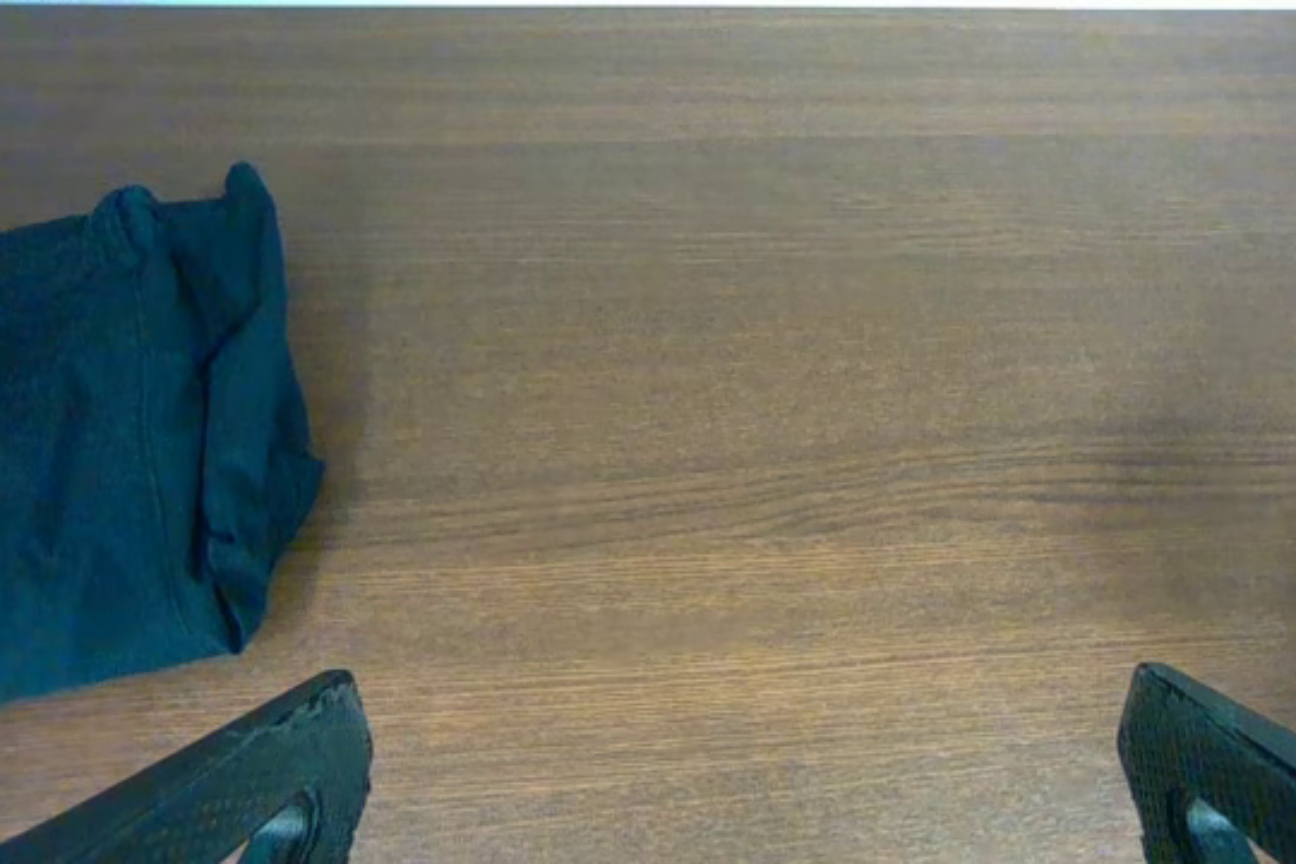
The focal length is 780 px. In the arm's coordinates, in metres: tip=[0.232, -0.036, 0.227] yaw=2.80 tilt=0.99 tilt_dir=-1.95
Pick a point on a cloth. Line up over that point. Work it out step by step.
Cloth: pixel (150, 469)
Going straight down, the gripper lands at: (710, 836)
Gap right in the picture ~ -0.241 m
Gap up in the picture ~ 0.131 m
Picture right, in the arm's axes = (cos(yaw), sin(yaw)) = (cos(2.80), sin(2.80)) = (-0.942, 0.335)
Picture up, in the arm's axes = (-sin(yaw), cos(yaw)) = (-0.335, -0.942)
Move = gap right * picture right + gap up * picture up = -0.241 * (-0.942, 0.335) + 0.131 * (-0.335, -0.942) = (0.183, -0.204) m
Goal = tip + move = (0.232, -0.036) + (0.183, -0.204) = (0.415, -0.240) m
Distance to move = sqrt(0.183**2 + (-0.204)**2) = 0.274 m
Lined up before moving (within 0.02 m)? 0.274 >= 0.02, so no
